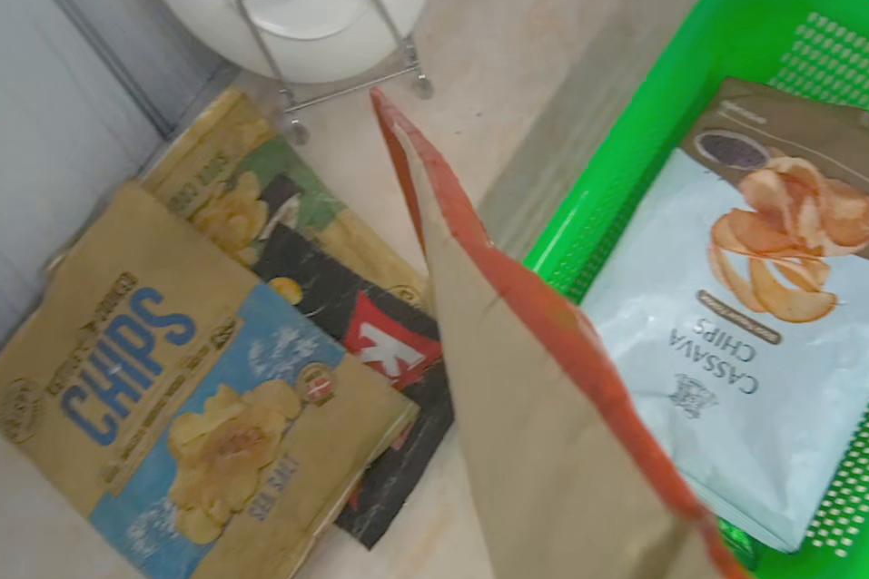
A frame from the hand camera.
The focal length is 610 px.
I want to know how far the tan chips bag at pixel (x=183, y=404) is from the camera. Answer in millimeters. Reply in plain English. From the viewpoint of this photo, the tan chips bag at pixel (x=183, y=404) is 441 millimeters away.
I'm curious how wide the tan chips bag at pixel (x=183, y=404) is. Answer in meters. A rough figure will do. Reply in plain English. To fit around the tan chips bag at pixel (x=183, y=404), the fingers should spread 0.27 meters.
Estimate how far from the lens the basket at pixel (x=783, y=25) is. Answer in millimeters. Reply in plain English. Relative to the camera, the basket at pixel (x=783, y=25) sits at a depth of 442 millimeters.
